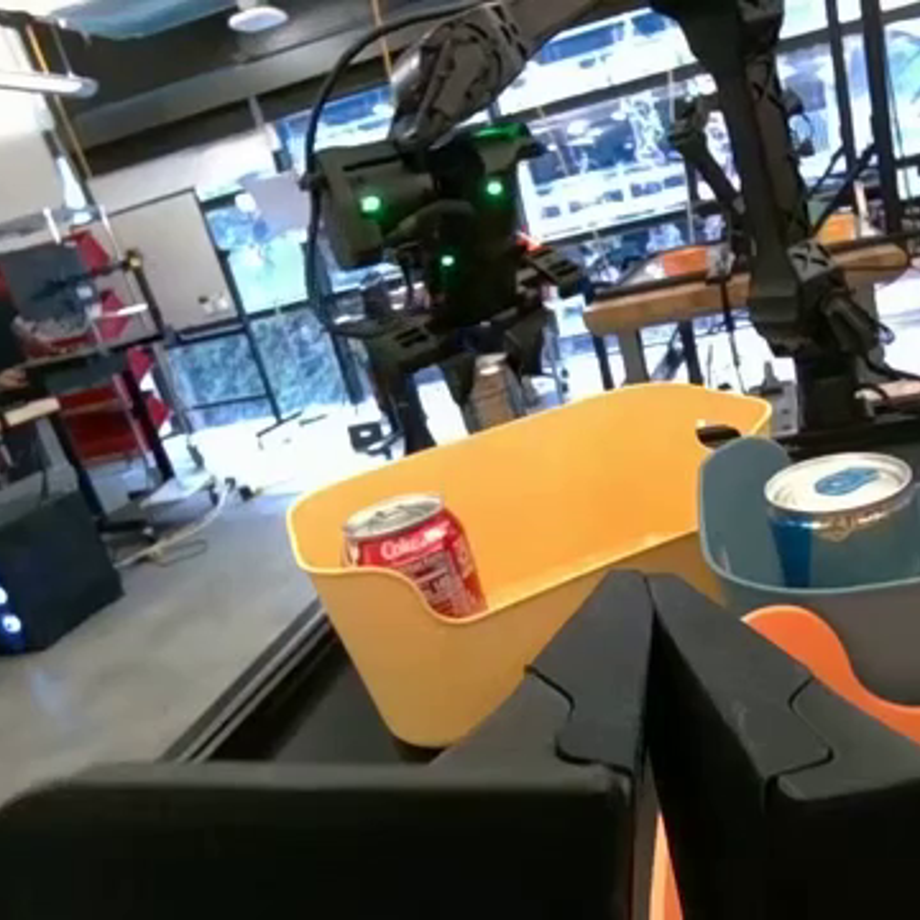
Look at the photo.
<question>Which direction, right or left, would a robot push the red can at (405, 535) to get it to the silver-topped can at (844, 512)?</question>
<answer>right</answer>
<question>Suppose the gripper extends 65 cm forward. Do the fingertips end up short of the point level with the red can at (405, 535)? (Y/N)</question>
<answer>N</answer>
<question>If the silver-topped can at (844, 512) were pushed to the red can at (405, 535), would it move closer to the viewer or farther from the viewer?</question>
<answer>farther</answer>
